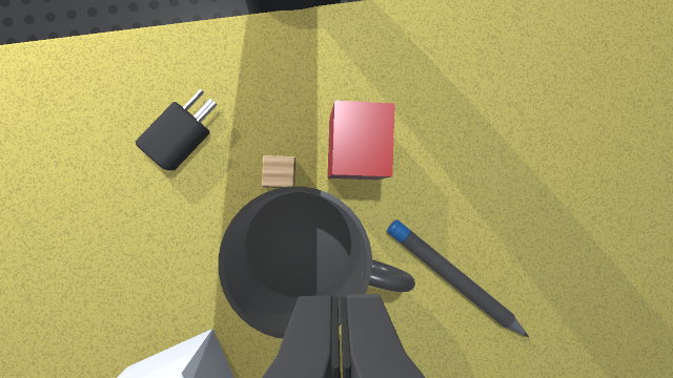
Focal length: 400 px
<question>Tell me: the mug at (x=297, y=256) or the block at (x=361, y=140), which is nearer the camera?
A) the block
B) the mug</question>
<answer>A) the block</answer>
<question>How much distance separates the camera from the plug at (x=176, y=133)?
A) 28 cm
B) 50 cm
C) 8 cm
D) 15 cm</question>
<answer>A) 28 cm</answer>
<question>Give me the depth of pixel (x=379, y=138).
A) 38 cm
B) 26 cm
C) 56 cm</question>
<answer>B) 26 cm</answer>
